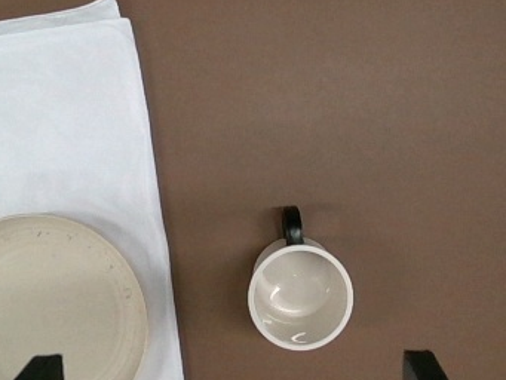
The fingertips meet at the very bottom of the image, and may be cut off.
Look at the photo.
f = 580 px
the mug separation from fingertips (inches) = 17.6
